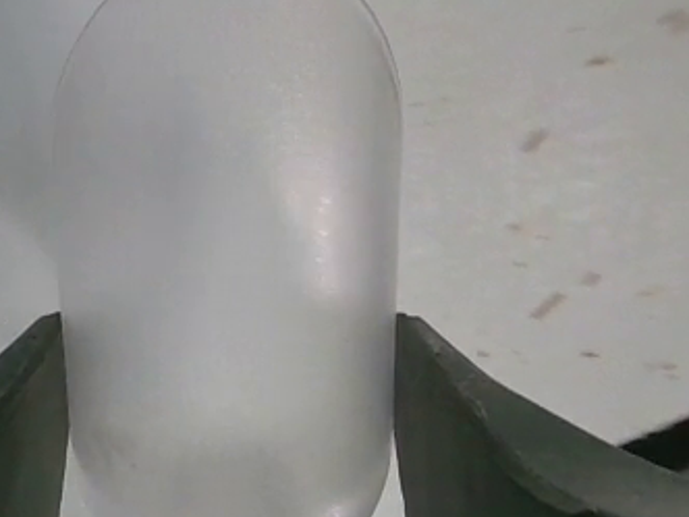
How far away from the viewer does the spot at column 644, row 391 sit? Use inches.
The depth is 12.1 in.

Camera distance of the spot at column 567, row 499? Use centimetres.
8.1 cm or so.

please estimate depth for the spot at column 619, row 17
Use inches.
Around 7.6 in.

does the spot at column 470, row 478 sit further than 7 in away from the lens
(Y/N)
N

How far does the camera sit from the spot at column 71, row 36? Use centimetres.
Roughly 14.4 cm.

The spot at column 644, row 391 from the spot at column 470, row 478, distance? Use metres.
~0.220 m

